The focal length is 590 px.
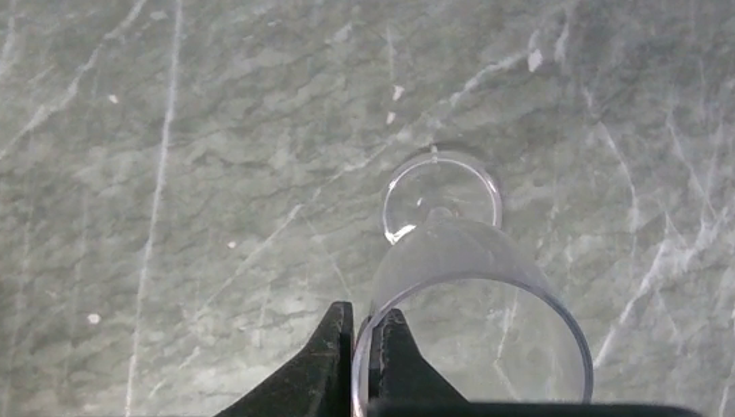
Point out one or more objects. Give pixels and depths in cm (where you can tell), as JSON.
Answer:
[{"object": "tabletop", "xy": [689, 130], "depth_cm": 32.3}, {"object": "clear wine glass", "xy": [459, 266]}]

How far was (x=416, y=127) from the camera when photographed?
336 millimetres

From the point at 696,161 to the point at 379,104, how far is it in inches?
7.14

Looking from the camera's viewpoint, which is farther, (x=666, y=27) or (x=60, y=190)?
(x=60, y=190)

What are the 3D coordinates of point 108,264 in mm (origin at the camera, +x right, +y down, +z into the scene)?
(-154, 34, 355)

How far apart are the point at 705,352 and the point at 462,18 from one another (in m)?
0.24

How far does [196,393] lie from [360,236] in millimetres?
139

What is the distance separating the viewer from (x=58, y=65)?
35.2 cm

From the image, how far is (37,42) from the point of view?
0.35m

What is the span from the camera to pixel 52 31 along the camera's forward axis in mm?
351

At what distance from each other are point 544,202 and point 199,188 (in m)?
0.20

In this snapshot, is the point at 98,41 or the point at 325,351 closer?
the point at 325,351

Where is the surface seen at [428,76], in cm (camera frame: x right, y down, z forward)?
(3.5, -7.4, 33.4)

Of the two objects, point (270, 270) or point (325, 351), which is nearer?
point (325, 351)

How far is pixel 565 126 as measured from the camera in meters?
0.33

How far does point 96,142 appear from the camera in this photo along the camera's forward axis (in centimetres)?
35.2

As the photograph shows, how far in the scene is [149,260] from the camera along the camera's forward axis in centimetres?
35.2

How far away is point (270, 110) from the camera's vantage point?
1.124 feet
